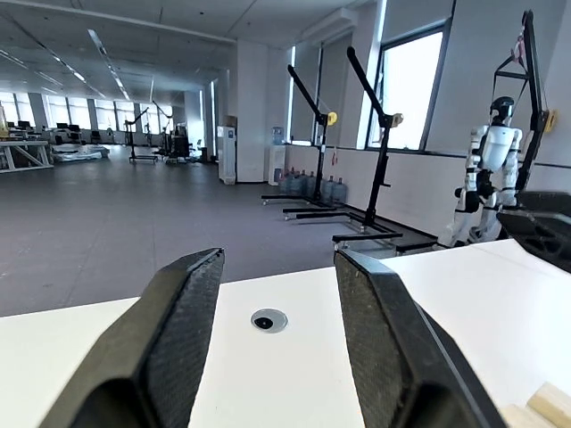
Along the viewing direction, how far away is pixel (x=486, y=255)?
72.8 centimetres

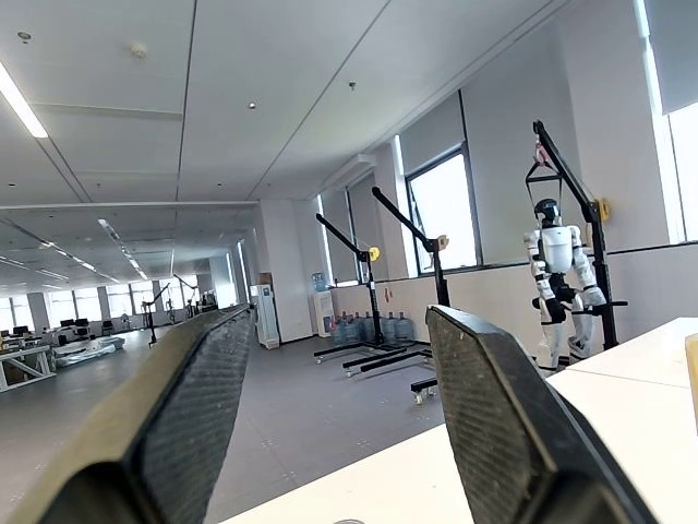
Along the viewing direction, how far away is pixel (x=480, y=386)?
6.9 centimetres

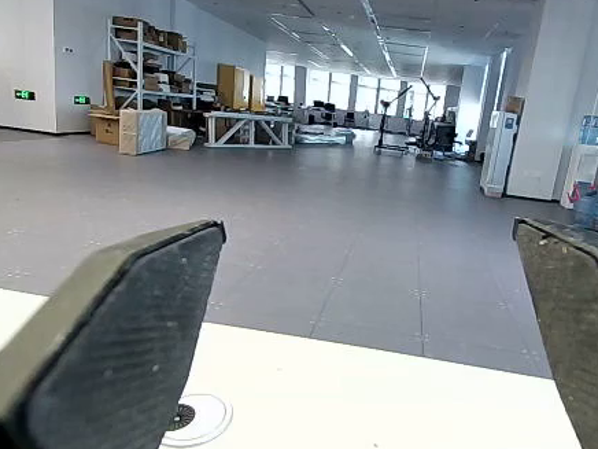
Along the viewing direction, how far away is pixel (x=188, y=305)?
9.1 centimetres

